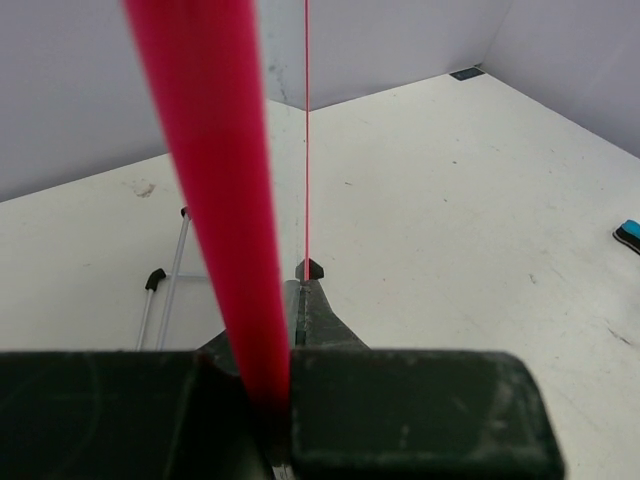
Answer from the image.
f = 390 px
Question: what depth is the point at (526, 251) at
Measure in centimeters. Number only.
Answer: 52.7

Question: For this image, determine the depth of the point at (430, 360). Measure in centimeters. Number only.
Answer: 3.5

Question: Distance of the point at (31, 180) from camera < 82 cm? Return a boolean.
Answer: true

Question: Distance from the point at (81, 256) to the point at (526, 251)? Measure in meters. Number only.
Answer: 0.543

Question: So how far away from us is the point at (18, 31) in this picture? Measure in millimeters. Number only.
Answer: 346

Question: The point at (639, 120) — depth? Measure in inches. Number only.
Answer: 30.6

